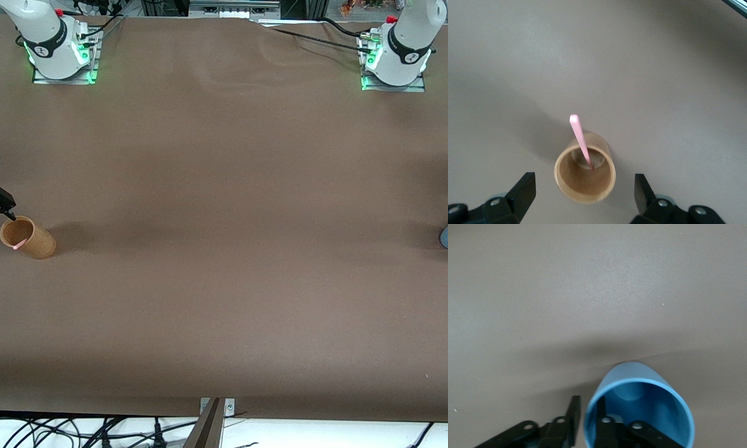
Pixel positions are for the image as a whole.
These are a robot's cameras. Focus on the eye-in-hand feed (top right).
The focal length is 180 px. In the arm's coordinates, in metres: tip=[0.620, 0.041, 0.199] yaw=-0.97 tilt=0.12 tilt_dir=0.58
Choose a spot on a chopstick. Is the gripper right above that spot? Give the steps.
Chopstick: at (580, 139)
Spot straight below the gripper: (590, 156)
Offset right in the picture: about -0.009 m
Offset up in the picture: about 0.031 m
Picture right, in the arm's axes = (cos(yaw), sin(yaw)) = (cos(-0.97), sin(-0.97)) = (0.565, -0.825)
Picture up, in the arm's axes = (-sin(yaw), cos(yaw)) = (0.825, 0.565)
Move = offset right * picture right + offset up * picture up = -0.009 * (0.565, -0.825) + 0.031 * (0.825, 0.565) = (0.020, 0.025) m
Goal = tip + move = (0.620, 0.041) + (0.020, 0.025) = (0.640, 0.066) m
Distance to move = sqrt(0.020^2 + 0.025^2) = 0.032 m
Lined up (within 0.02 m)? 0.032 >= 0.02, so no
